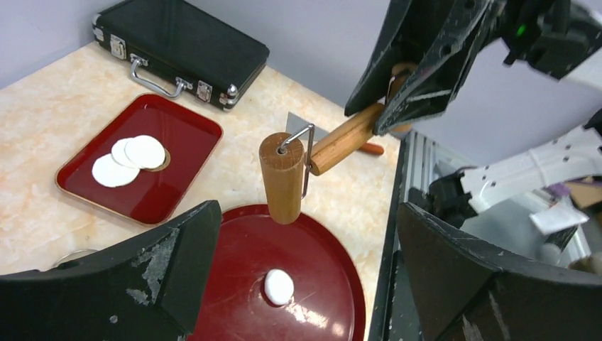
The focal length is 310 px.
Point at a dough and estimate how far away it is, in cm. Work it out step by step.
Location: (279, 287)
Edges: (278, 269), (278, 305)
Apparent size = 305 - 269 = 36 px
Real size ≈ 5.1 cm
Depth = focal length * real size / apparent size = 310 * 5.1 / 36 = 43.9 cm
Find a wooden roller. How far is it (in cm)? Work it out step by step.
Location: (282, 167)
Edges: (263, 178), (302, 178)
Apparent size = 302 - 263 = 39 px
Real size ≈ 2.7 cm
Depth = focal length * real size / apparent size = 310 * 2.7 / 39 = 21.5 cm
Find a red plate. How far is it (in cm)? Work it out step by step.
Location: (145, 200)
Edges: (101, 131), (187, 188)
Apparent size = sqrt((187 - 101)^2 + (188 - 131)^2) = 103 px
Real size ≈ 16.6 cm
Depth = focal length * real size / apparent size = 310 * 16.6 / 103 = 50.0 cm
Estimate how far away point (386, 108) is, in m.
0.246
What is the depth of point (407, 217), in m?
0.130
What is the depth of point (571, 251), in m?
0.806
